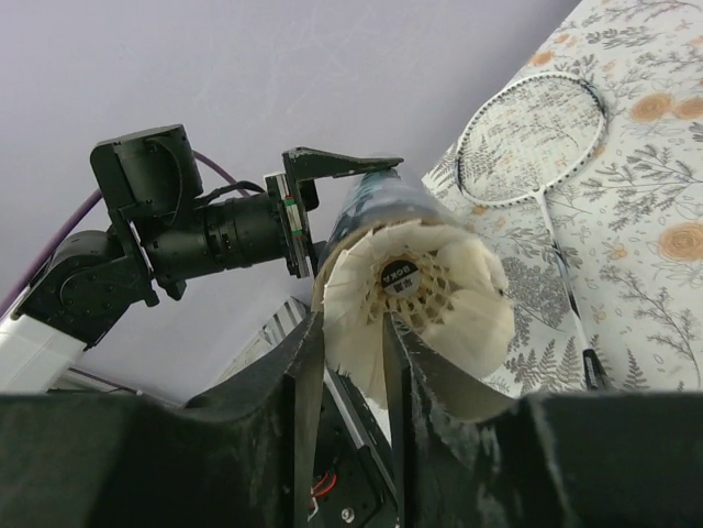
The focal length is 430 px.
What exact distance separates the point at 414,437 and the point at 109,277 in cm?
30.1

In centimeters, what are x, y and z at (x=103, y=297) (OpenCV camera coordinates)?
(-18.3, 2.1, 31.0)

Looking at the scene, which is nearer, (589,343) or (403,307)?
(403,307)

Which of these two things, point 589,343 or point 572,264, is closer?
point 589,343

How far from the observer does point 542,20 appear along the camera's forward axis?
692mm

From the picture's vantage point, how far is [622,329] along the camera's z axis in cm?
36.6

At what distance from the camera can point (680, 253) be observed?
0.366 m

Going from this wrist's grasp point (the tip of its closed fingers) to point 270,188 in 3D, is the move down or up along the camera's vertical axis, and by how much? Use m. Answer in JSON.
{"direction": "up", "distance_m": 0.078}

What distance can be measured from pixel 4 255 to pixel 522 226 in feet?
2.194

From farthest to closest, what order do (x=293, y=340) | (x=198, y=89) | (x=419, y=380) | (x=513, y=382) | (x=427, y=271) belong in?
(x=198, y=89)
(x=513, y=382)
(x=427, y=271)
(x=293, y=340)
(x=419, y=380)

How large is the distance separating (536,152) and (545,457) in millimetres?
580

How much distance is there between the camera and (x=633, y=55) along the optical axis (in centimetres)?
51.9

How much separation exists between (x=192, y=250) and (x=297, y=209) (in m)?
0.090

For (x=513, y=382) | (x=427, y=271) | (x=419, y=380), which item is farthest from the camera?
(x=513, y=382)

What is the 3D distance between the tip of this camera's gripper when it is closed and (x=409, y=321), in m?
0.032

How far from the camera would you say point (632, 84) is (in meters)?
0.498

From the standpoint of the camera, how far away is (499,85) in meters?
0.719

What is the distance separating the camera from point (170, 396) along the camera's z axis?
2.520ft

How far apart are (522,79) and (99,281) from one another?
61.8cm

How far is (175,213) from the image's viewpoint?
0.324 metres

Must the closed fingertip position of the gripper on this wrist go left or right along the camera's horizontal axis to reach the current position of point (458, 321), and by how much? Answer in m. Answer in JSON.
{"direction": "right", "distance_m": 0.040}

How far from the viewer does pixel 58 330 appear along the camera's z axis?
30.6 cm

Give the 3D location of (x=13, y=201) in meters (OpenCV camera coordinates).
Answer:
(-0.441, -0.086, 0.547)

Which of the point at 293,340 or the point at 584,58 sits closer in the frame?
the point at 293,340

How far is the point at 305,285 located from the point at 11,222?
0.427 m

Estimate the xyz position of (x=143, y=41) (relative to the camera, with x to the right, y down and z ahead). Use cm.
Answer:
(-26.0, -27.8, 52.1)

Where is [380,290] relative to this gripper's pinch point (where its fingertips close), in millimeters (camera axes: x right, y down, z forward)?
(12, -11, 22)
